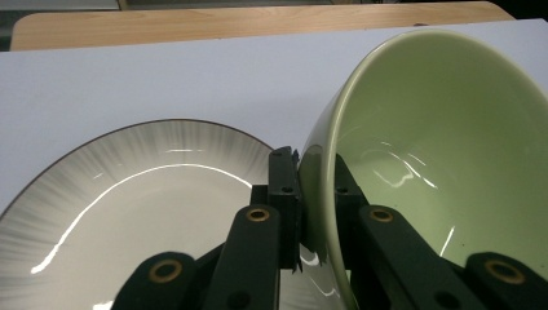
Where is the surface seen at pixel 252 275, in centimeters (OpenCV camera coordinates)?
(-0.4, 2.2, 5.2)

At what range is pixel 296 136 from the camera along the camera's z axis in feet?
0.824

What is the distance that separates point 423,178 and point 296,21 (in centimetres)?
32.9

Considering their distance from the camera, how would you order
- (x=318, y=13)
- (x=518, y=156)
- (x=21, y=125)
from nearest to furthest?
(x=518, y=156) < (x=21, y=125) < (x=318, y=13)

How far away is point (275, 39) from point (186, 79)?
12.2cm

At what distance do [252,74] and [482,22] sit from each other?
469 mm

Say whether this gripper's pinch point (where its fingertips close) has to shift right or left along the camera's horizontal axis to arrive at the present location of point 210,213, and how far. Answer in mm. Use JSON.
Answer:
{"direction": "left", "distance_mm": 54}

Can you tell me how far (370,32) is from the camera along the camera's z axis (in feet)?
1.224

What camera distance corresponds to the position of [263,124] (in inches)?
9.93

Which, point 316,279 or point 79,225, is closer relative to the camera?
point 316,279

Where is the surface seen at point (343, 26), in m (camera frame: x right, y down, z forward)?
(0.099, -0.186, 0.404)

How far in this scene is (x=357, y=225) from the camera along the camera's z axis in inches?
2.74

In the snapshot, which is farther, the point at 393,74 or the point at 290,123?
the point at 290,123

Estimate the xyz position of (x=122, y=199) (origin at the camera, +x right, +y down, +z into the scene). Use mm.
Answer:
(-100, 29, 184)

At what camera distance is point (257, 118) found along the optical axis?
25.5cm

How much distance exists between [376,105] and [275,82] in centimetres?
18.5

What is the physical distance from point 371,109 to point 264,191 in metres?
0.059

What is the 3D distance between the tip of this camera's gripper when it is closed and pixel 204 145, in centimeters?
10.8

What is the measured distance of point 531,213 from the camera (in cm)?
9.1

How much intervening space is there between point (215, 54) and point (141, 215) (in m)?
0.182

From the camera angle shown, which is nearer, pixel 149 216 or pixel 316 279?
pixel 316 279

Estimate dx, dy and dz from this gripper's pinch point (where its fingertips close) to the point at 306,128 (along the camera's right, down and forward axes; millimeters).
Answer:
(20, -32, 145)

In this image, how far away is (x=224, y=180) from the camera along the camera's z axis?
20.5cm

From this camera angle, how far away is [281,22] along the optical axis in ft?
1.254

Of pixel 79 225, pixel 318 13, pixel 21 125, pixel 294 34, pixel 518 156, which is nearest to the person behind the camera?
pixel 518 156

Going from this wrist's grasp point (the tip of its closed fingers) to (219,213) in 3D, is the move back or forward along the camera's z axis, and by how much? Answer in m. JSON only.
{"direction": "forward", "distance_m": 0.081}

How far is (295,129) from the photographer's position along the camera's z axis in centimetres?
25.5
